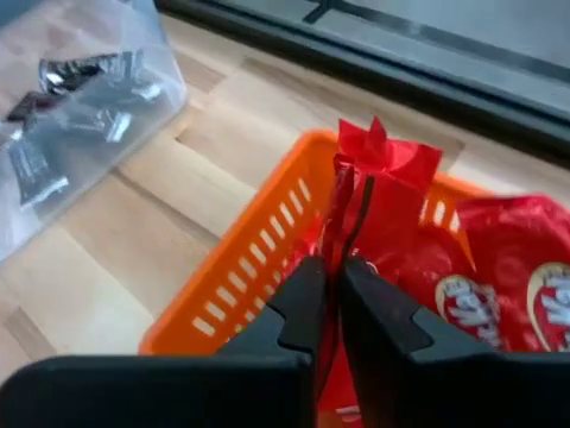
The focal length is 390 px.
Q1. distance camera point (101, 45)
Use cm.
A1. I'd say 34.8 cm.

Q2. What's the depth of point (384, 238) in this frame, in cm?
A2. Depth: 11.0 cm.

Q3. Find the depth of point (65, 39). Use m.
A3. Maybe 0.365 m.

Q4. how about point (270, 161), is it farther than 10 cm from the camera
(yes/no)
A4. yes

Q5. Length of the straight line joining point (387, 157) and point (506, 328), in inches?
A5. roughly 2.7 in

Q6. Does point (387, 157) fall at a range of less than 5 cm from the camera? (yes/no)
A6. no

